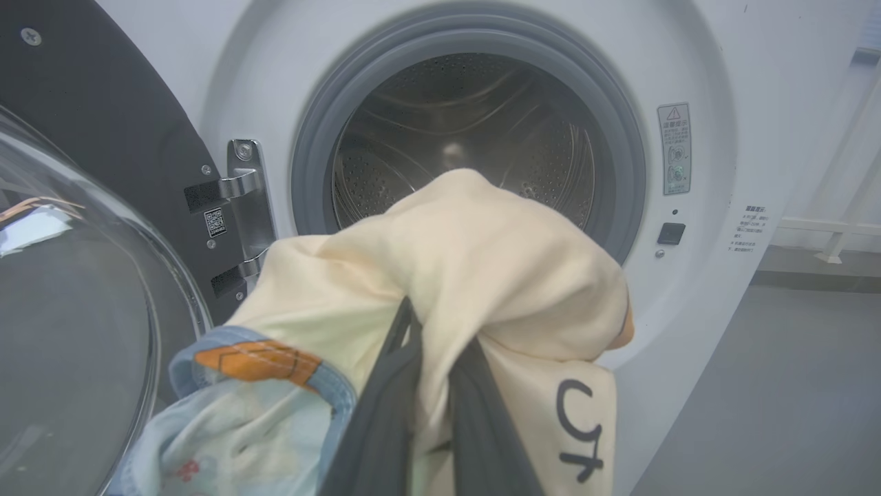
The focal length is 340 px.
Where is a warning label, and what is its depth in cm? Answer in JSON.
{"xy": [674, 121], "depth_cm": 27.9}
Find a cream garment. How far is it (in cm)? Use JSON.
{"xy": [503, 274], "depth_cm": 8.2}
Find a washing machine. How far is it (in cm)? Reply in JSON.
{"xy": [224, 125], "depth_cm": 27.7}
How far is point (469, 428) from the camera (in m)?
0.062
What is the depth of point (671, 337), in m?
0.354
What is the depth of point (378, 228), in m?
0.094
